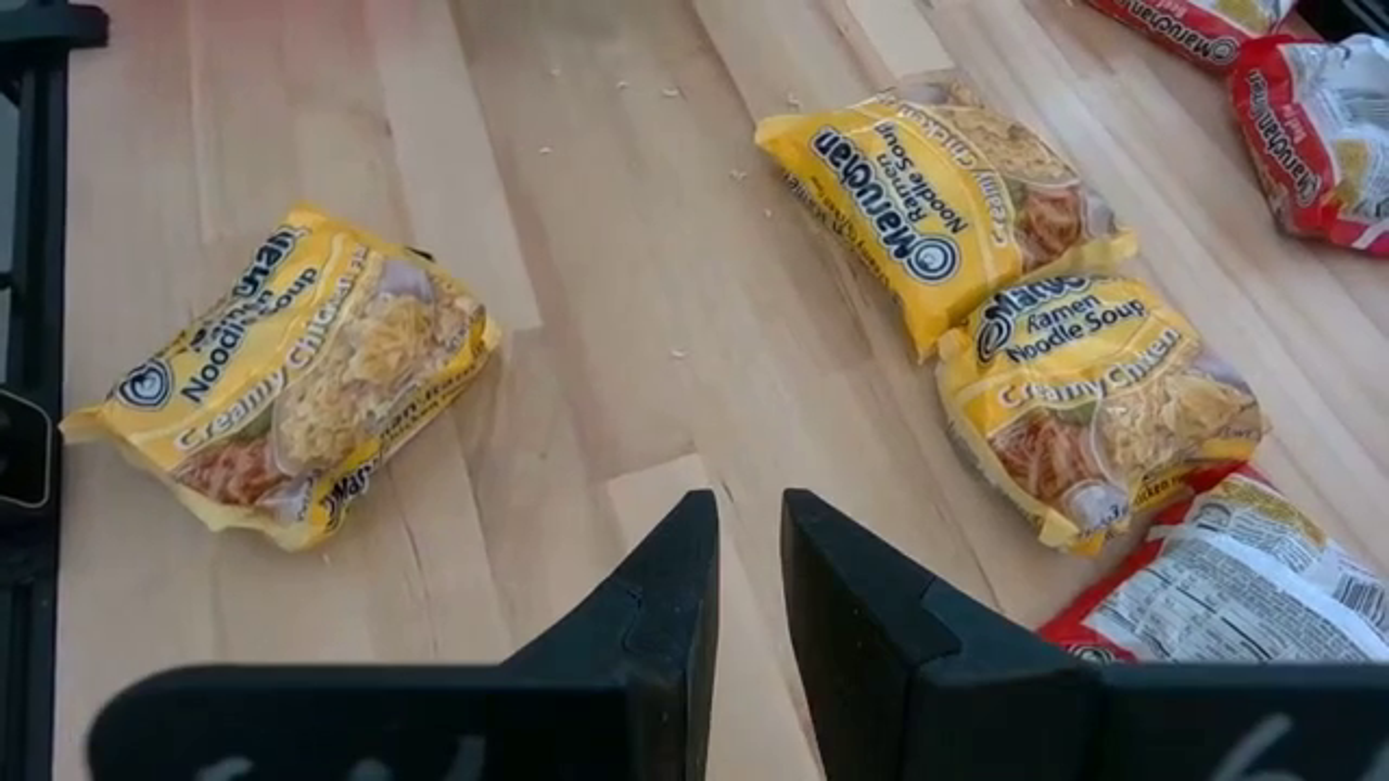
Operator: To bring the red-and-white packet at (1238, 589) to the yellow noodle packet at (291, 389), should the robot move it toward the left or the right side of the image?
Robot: left
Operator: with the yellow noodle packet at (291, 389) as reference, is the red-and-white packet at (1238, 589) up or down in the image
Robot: down
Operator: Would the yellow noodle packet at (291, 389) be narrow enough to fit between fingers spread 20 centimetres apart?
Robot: yes
